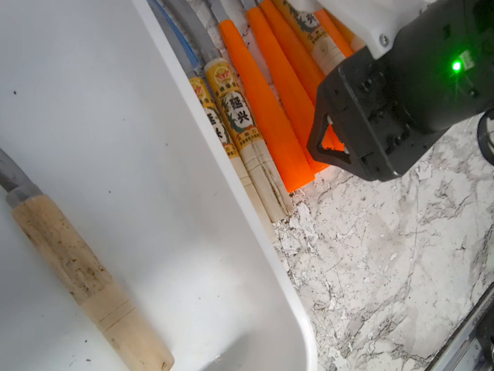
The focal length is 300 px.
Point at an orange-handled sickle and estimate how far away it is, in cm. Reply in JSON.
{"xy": [277, 129], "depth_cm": 25.4}
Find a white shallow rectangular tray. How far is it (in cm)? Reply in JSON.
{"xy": [30, 41], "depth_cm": 20.3}
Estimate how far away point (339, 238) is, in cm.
28.5
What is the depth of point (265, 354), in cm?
24.3
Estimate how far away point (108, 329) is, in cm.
18.6
